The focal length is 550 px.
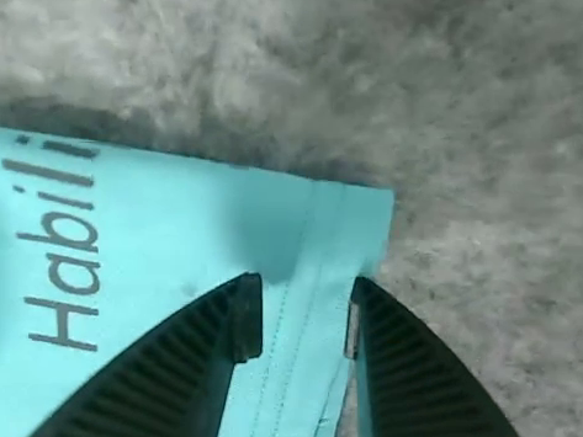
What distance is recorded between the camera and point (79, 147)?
4.85 inches

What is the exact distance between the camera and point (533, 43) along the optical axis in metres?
0.109

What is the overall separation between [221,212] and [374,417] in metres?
0.057

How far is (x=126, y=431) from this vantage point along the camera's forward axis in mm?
85

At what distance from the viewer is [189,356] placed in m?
0.103

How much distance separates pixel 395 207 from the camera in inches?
5.14

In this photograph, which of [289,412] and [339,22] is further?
[289,412]

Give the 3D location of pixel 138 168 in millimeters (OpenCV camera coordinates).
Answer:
(-33, -11, 121)

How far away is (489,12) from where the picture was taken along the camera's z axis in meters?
0.107

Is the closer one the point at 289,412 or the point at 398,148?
the point at 398,148

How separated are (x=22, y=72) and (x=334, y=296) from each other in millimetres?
86

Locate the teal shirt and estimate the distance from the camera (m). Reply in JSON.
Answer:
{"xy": [142, 262], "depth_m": 0.132}

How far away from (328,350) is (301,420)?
0.026m

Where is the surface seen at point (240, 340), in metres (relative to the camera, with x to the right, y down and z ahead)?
(-0.011, 0.026, 0.121)

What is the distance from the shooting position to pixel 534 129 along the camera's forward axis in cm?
11.9

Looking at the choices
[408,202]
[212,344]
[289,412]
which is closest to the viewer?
[212,344]

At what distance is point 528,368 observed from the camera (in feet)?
0.508

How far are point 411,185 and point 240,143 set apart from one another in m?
0.040
